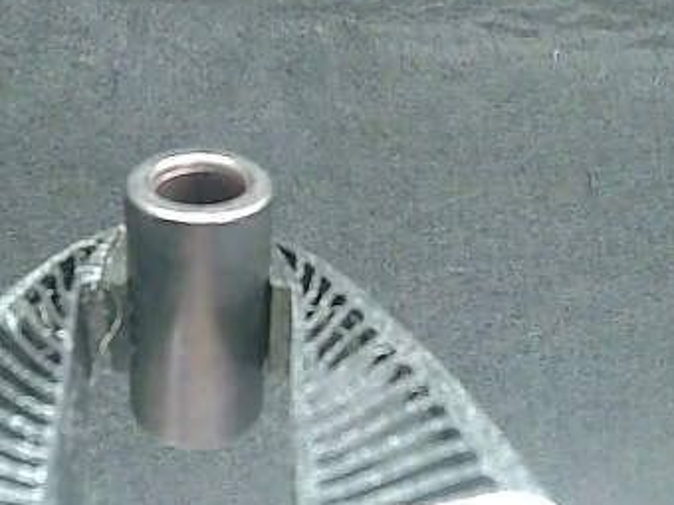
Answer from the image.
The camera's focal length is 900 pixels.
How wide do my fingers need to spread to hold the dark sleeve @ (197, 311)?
about 1.9 centimeters
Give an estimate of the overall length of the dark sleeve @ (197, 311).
about 4.1 centimeters
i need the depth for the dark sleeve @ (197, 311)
about 11.6 centimeters
